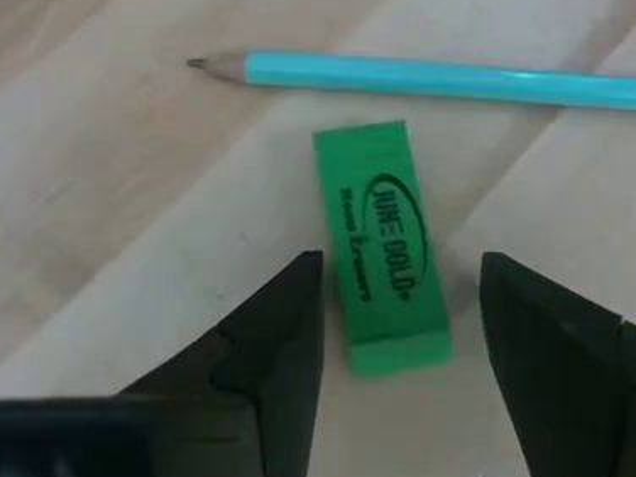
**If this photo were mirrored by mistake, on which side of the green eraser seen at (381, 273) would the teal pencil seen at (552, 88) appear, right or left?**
left

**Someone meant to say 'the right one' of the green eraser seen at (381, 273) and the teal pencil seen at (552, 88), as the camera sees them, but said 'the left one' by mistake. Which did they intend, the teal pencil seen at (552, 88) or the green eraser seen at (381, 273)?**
the teal pencil

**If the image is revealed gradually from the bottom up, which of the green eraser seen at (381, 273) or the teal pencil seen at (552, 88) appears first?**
the green eraser

